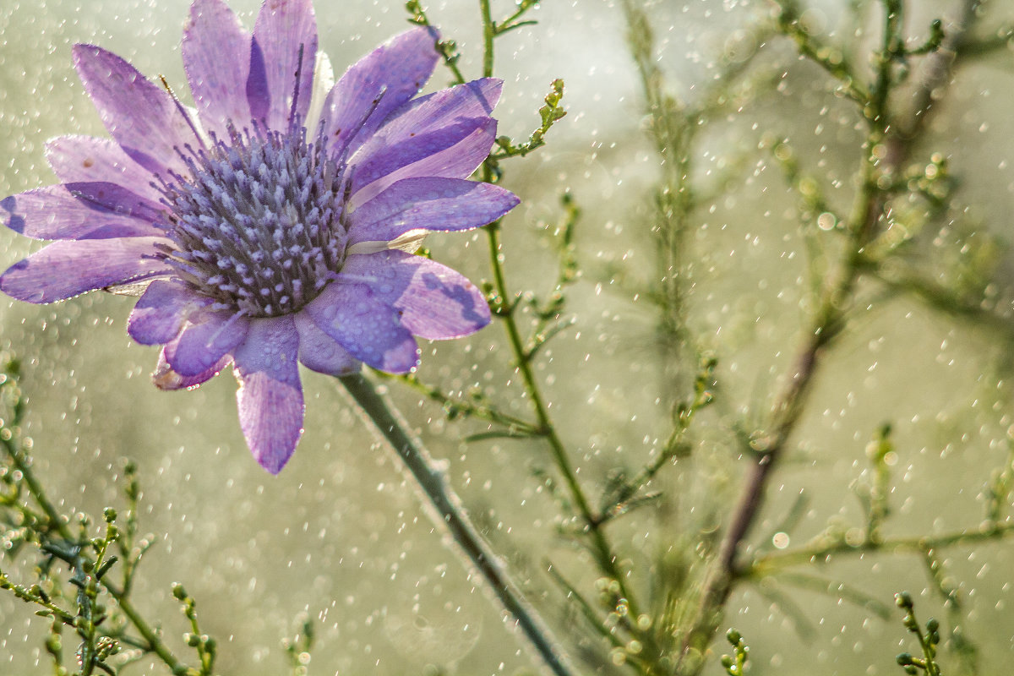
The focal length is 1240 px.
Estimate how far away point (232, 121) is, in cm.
10.5
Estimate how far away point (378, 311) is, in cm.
8.9
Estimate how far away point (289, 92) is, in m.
0.103
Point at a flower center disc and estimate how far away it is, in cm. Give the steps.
Location: (258, 221)
Opposite edges: (242, 310), (275, 132)
Size in pixels = √((275 − 242)² + (310 − 132)²) = 181 px
Actual size ≈ 1.5 cm
Depth = focal length × actual size / size in pixels = 1240 × 1.5 / 181 = 10.3 cm
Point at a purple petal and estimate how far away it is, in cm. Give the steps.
Location: (427, 208)
Opposite edges: (351, 220), (515, 196)
Size in pixels = √((515 − 351)² + (220 − 196)²) = 166 px
Actual size ≈ 1.2 cm
Depth = focal length × actual size / size in pixels = 1240 × 1.2 / 166 = 9.0 cm
